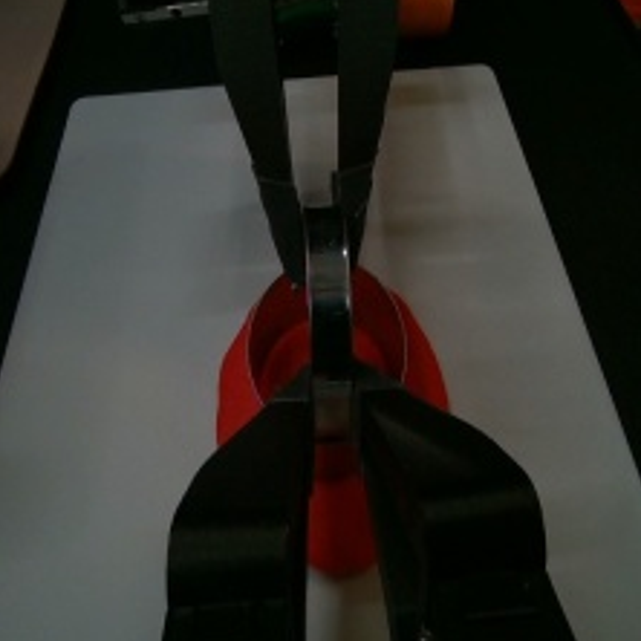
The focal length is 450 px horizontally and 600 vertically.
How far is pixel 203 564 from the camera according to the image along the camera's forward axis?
0.230ft

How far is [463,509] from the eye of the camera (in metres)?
0.072

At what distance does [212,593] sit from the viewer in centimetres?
7.0

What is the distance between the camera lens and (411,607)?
0.333 feet

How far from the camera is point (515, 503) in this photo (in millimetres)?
73

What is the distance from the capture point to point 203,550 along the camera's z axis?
7.1 centimetres

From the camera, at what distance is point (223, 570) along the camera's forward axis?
0.070 metres
